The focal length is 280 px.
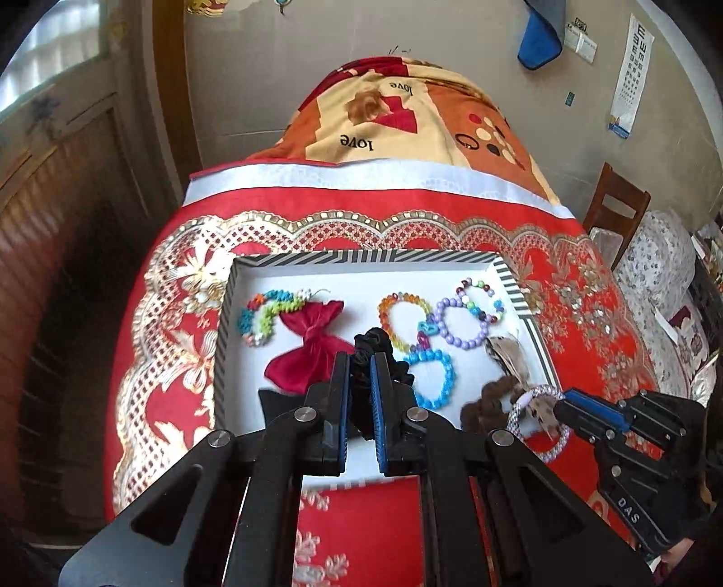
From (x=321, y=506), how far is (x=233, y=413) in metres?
0.11

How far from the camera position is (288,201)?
0.33 metres

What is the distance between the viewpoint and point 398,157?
1.212ft

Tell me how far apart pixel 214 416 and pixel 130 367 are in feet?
0.46

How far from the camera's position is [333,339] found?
0.24 meters

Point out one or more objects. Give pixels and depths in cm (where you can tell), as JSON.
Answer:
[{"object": "patterned blanket", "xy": [406, 113], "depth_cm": 39.6}, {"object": "red bow", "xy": [307, 347], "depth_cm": 24.1}, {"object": "black hair tie", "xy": [374, 339]}, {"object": "grey braided ring bracelet", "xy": [537, 425]}, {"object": "brown scrunchie", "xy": [488, 401], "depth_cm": 22.9}, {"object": "wooden chair", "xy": [622, 188]}]

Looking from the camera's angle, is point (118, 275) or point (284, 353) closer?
point (284, 353)

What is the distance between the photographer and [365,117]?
1.270 feet

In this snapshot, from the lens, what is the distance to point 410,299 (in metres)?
0.31

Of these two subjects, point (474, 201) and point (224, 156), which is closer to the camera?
point (474, 201)

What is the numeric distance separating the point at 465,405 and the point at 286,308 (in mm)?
196

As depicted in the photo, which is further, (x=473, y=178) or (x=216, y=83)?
(x=216, y=83)

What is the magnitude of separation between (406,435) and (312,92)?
626 mm

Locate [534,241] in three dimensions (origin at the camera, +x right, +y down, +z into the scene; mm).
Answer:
(292, -90, 389)

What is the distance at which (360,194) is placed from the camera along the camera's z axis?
355 millimetres

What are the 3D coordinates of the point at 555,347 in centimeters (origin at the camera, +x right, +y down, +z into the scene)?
(26.2, 6.9, 29.8)

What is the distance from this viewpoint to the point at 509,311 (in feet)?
1.02

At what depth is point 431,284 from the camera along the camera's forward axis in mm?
328
